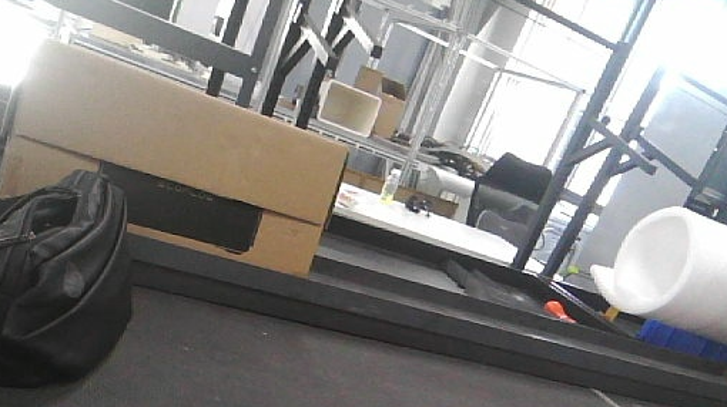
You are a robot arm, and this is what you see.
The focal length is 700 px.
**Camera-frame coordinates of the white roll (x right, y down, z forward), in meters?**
(0.855, -0.100, 1.707)

